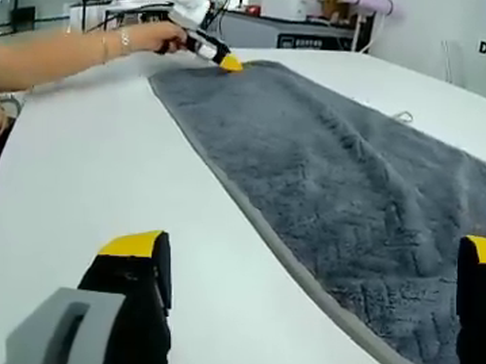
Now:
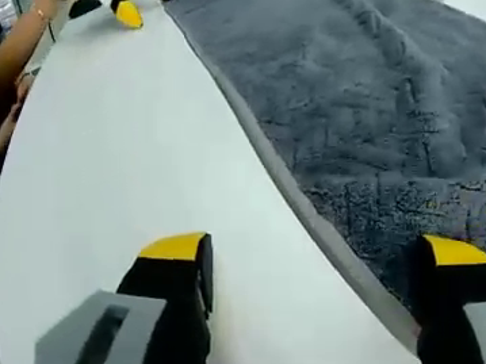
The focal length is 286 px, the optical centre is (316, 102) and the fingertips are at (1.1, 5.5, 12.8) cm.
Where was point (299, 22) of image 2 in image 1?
[291, 138]
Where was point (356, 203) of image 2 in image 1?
[371, 296]
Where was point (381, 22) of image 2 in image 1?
[364, 148]
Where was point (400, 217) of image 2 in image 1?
[405, 303]
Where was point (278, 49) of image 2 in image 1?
[278, 164]
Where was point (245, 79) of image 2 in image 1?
[256, 192]
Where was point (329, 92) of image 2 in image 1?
[330, 210]
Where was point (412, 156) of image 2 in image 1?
[403, 263]
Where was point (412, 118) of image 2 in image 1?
[399, 234]
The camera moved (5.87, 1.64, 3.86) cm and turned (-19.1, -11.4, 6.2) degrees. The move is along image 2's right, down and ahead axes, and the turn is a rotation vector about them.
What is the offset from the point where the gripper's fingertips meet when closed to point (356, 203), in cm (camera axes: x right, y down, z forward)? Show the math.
Same point in image 1: (371, 296)
Lens distortion: too large to triangulate
Estimated depth ≈ 13.6 cm
Right of the camera ≈ 2.0 cm
Down from the camera ≈ 5.1 cm
From the fingertips = (right, down, depth) - fingertips = (2.0, 5.1, 13.6) - (1.1, 5.5, 12.8) = (0.9, -0.4, 0.8) cm
Would the fingertips close on that exact spot? maybe
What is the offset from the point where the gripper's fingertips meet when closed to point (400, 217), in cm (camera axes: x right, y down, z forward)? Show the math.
Same point in image 1: (405, 303)
Lens distortion: too large to triangulate
Estimated depth ≈ 12.6 cm
Right of the camera ≈ 4.1 cm
Down from the camera ≈ 5.6 cm
From the fingertips = (right, down, depth) - fingertips = (4.1, 5.6, 12.6) - (1.1, 5.5, 12.8) = (3.0, 0.1, -0.2) cm
Would the fingertips close on that exact spot? maybe
